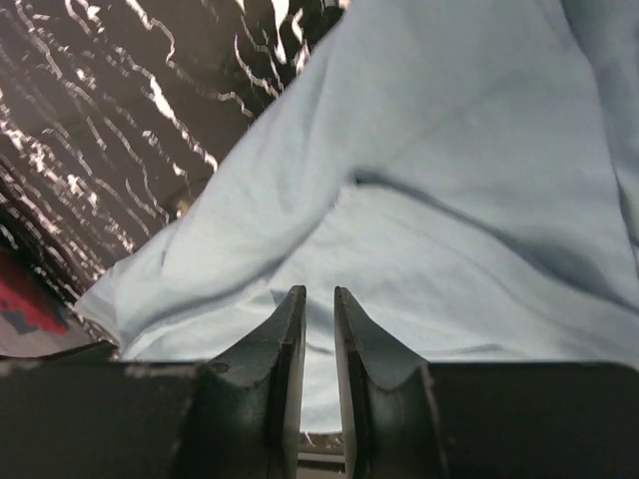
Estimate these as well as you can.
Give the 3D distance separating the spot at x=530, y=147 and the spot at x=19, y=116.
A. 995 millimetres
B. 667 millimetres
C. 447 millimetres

C

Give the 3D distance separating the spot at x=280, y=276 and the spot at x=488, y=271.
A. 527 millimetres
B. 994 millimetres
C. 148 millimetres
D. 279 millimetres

C

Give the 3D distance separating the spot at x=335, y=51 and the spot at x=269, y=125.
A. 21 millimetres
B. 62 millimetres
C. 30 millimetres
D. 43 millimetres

B

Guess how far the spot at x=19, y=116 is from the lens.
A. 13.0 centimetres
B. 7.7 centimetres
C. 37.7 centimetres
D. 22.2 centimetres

C

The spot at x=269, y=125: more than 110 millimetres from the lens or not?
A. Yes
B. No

A

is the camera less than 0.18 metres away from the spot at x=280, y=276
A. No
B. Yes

A

